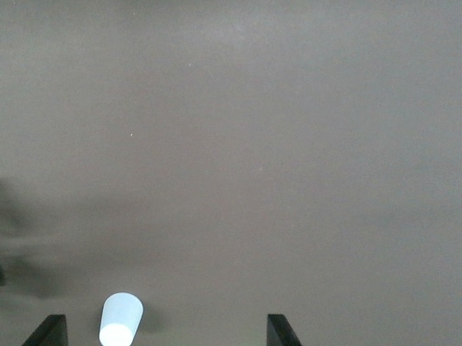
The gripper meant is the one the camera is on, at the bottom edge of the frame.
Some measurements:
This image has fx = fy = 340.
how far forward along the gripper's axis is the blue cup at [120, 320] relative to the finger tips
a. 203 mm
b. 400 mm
b.
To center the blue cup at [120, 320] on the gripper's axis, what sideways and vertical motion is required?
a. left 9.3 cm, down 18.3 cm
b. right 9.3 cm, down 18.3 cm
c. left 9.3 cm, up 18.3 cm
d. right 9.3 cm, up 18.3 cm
a.
